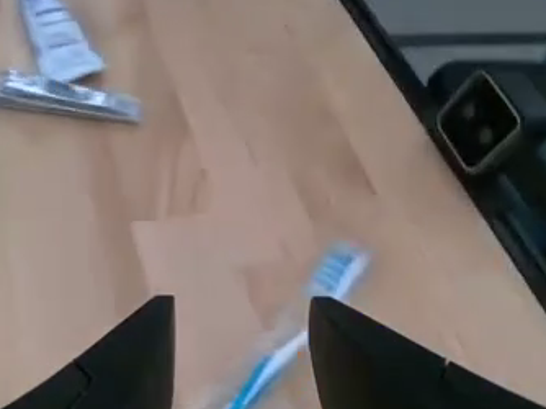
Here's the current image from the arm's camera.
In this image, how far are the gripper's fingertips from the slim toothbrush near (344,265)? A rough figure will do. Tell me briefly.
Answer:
The fingertips are 0.16 m from the slim toothbrush near (344,265).
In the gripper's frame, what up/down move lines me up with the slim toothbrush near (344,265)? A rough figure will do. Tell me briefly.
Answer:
Move 0.05 m down.
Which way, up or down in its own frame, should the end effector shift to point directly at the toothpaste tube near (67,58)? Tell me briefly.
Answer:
Shift up.
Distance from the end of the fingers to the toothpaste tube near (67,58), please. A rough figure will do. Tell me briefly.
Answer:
0.24 m from the fingertips.
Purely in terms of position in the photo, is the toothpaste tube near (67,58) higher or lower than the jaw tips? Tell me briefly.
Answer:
The toothpaste tube near (67,58) is higher in the photo.
